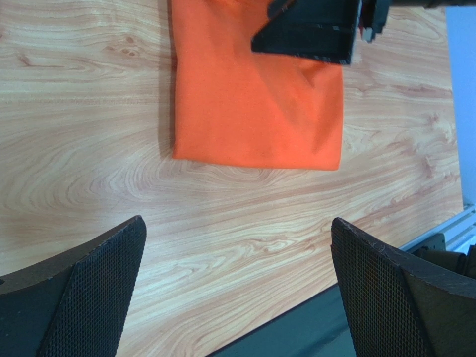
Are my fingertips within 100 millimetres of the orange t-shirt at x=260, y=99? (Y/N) N.
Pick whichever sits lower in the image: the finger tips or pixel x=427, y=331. Pixel x=427, y=331.
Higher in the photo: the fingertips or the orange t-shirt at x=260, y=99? The orange t-shirt at x=260, y=99.
